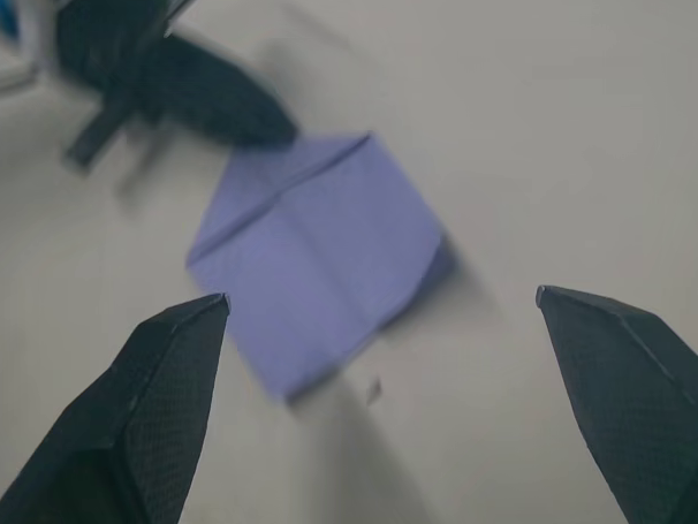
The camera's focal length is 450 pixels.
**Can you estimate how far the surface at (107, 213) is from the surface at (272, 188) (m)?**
0.082 meters.

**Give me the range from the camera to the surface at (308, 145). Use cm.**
19.9 centimeters.

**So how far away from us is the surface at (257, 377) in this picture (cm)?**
14.6 centimeters.

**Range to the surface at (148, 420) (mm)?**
62 millimeters.

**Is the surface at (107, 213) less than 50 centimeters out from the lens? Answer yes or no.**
Yes.

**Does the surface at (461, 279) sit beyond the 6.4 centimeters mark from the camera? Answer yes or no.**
Yes.

